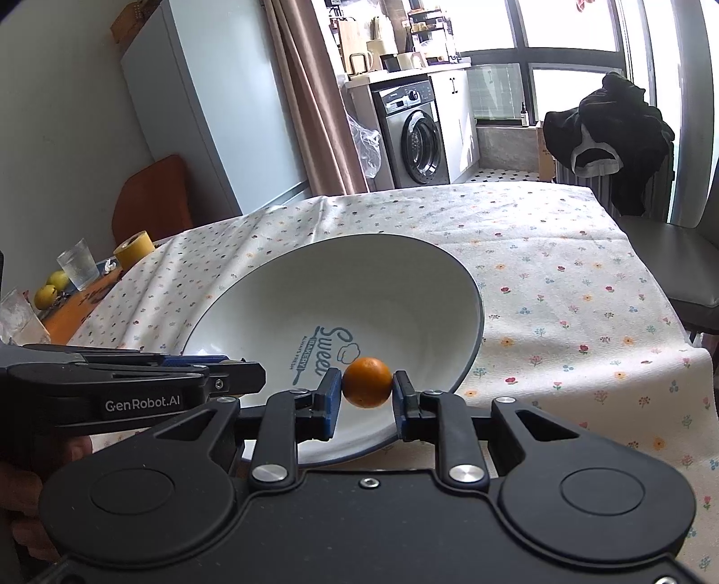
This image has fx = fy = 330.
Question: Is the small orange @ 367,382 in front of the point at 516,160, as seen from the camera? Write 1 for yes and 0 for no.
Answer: 1

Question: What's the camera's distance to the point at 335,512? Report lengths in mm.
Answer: The depth is 47 mm.

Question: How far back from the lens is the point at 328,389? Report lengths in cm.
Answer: I'd say 11.1 cm.

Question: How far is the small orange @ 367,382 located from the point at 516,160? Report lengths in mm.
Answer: Around 2736 mm, point to point.

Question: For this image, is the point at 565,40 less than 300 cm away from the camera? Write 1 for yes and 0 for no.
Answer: 1

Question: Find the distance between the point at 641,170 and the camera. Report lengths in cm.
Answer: Depth: 69.5 cm.

